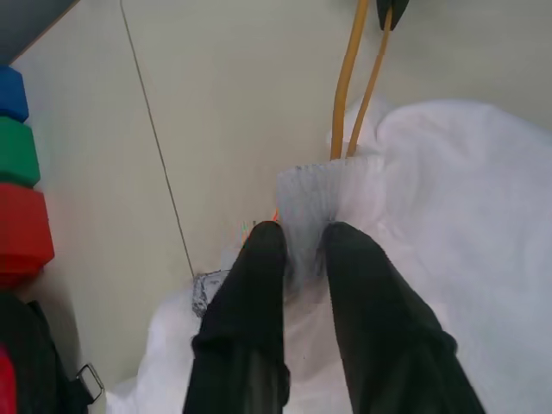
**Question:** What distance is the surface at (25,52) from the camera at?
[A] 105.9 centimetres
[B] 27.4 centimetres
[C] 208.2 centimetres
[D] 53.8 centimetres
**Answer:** [D] 53.8 centimetres

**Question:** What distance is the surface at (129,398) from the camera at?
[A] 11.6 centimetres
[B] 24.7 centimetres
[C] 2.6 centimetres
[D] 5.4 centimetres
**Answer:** [B] 24.7 centimetres

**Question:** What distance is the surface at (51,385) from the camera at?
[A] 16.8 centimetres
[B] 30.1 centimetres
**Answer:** [B] 30.1 centimetres

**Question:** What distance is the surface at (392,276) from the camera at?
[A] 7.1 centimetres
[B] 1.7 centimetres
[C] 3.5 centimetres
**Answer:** [A] 7.1 centimetres

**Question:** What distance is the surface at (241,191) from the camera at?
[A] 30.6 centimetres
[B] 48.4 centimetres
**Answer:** [A] 30.6 centimetres

